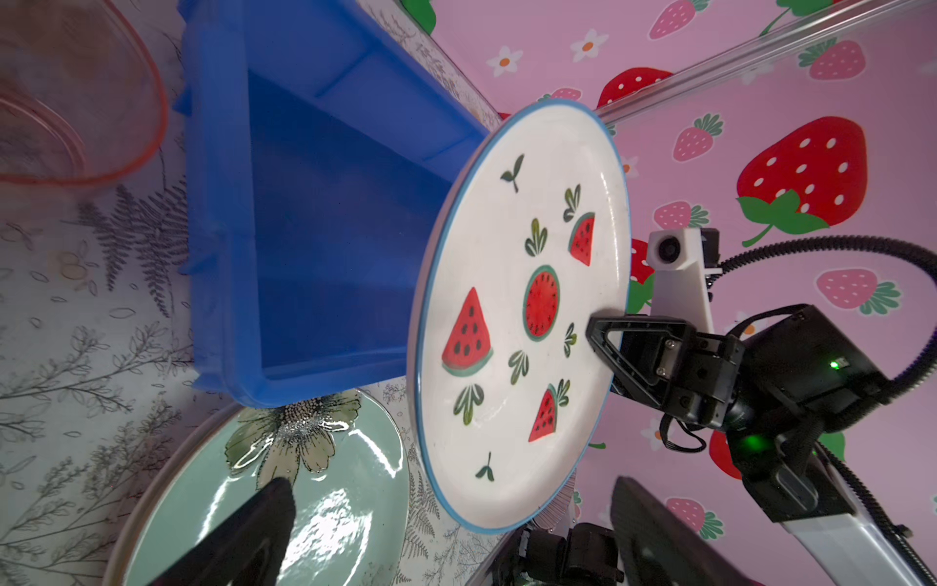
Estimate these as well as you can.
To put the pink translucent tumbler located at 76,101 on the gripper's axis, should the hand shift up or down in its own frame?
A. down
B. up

B

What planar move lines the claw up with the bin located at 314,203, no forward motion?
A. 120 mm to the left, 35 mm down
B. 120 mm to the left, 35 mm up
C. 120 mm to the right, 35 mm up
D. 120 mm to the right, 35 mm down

B

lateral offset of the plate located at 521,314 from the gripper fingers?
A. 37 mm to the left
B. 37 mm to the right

B

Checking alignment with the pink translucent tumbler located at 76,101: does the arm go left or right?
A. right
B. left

B

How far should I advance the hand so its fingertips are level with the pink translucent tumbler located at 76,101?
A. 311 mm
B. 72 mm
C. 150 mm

C

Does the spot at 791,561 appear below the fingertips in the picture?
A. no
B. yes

B

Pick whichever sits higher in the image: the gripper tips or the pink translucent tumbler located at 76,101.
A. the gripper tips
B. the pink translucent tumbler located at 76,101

B

